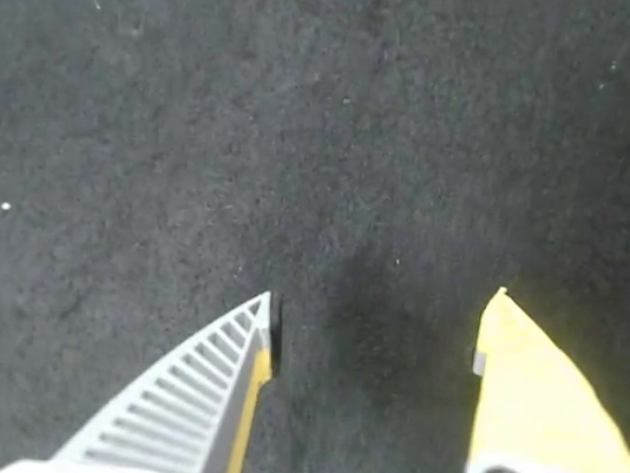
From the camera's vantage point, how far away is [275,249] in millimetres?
152

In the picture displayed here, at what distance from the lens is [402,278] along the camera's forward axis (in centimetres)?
15.2

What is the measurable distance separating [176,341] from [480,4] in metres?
0.129

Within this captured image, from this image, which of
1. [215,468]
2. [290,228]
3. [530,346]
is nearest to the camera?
[215,468]

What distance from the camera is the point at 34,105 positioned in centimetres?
15.3

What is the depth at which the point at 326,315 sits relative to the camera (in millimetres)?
152

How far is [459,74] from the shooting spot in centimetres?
15.2

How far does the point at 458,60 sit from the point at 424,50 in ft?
0.033

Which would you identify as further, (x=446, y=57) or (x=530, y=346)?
(x=446, y=57)

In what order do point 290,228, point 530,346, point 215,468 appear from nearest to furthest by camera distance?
point 215,468
point 530,346
point 290,228

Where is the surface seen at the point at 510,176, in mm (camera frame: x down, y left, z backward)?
(-17, -55, -152)

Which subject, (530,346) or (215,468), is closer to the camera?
(215,468)

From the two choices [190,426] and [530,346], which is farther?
[530,346]

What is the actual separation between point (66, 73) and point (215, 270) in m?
0.071

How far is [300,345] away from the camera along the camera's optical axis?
0.498 ft

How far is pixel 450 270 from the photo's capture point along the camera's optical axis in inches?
5.99

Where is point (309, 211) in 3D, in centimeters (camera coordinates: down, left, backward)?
(-0.7, 0.2, -15.2)

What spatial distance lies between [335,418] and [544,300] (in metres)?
0.067

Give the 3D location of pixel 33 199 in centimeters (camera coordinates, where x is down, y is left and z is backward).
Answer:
(-1.1, 8.1, -15.3)

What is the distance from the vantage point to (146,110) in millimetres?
153

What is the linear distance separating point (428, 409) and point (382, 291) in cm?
3.5

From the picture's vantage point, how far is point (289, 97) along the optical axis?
15.2 centimetres

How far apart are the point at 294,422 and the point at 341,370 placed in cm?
2.0
